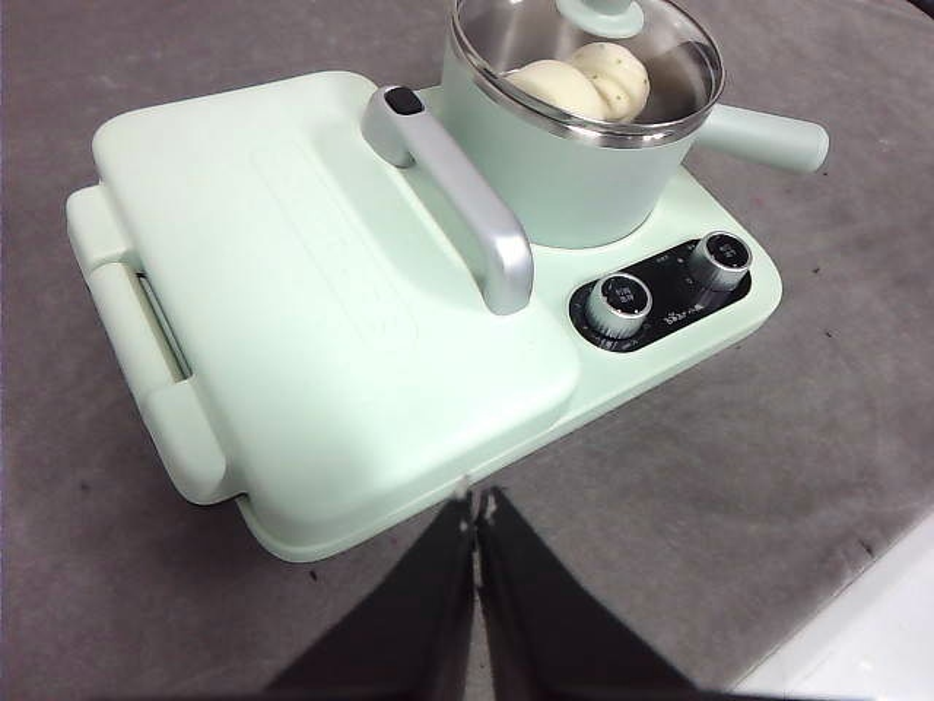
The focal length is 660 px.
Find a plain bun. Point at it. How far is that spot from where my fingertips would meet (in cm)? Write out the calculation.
Where the fingertips would meet: at (483, 510), depth ≈ 12.3 cm
Plain bun: at (555, 85), depth ≈ 36.6 cm
Forward = object depth - fingertip depth = 36.6 - 12.3 = 24.3 cm
Right of the fingertips ≈ 4.1 cm
Down from the fingertips ≈ -17.6 cm
Distance = √(forward² + right² + down²) = √(24.3² + 4.1² + (-17.6)²) = 30.3 cm
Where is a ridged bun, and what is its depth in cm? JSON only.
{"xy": [618, 73], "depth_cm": 37.5}
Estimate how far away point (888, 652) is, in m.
0.362
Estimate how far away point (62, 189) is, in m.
0.427
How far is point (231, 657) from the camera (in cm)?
30.7
